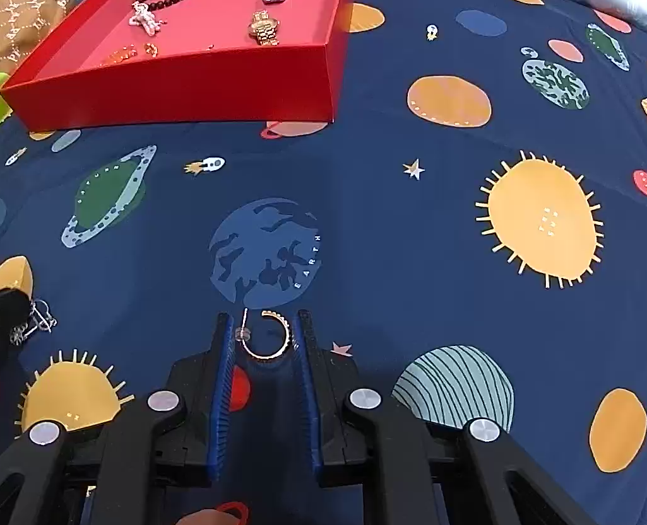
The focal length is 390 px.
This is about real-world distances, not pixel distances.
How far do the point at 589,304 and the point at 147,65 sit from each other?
9.73 inches

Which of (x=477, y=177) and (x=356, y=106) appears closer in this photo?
(x=477, y=177)

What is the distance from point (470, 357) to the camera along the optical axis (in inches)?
5.66

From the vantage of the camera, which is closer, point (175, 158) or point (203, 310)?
point (203, 310)

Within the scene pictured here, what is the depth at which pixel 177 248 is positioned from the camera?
0.176 m

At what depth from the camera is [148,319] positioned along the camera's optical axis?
160 millimetres

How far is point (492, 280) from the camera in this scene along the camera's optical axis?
0.512 feet

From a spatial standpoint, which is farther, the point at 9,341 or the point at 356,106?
the point at 356,106

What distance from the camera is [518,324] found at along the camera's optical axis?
14.7 centimetres

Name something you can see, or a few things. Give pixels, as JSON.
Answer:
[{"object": "gold hoop earring", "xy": [267, 340]}]

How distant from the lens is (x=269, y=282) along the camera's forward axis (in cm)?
16.5

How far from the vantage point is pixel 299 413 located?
140 mm

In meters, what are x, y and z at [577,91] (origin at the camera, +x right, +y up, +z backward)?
(0.179, 0.109, -0.206)

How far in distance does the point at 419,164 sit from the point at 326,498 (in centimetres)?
15.3

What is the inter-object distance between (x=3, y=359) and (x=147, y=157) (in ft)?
0.471

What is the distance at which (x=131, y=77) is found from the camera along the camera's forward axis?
7.10 inches

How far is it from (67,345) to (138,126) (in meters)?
0.142

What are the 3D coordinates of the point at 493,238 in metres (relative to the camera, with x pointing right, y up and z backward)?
(0.077, 0.009, -0.164)
